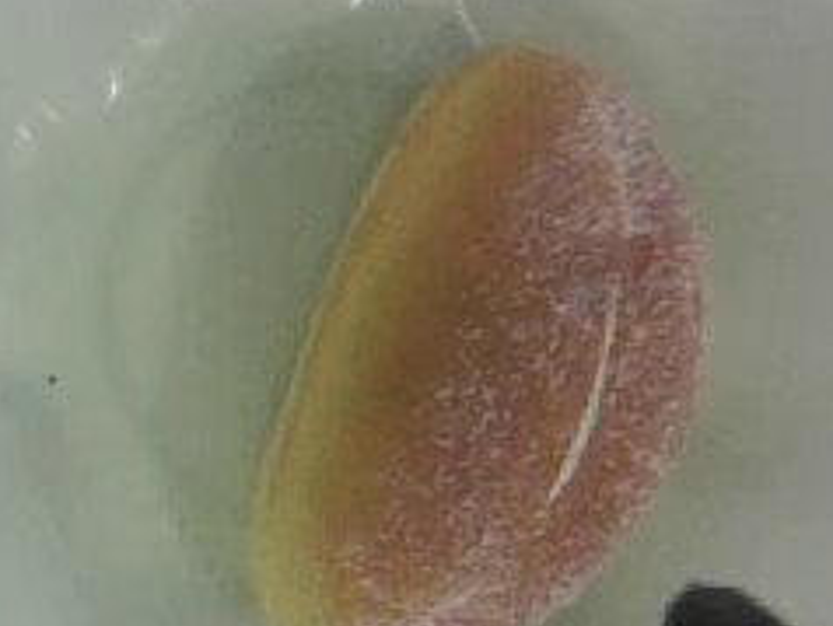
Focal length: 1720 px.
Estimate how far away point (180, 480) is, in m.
0.329
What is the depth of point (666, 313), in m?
0.287
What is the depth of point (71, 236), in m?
0.330
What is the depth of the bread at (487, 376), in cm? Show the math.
Actual size ~ 6.5 cm
Endpoints: (318, 313), (678, 448)
Size in the image = sqrt((678 - 318)**2 + (448 - 313)**2) = 384 px
Depth = focal length * actual size / size in the image = 1720 * 6.5 / 384 = 29.1 cm
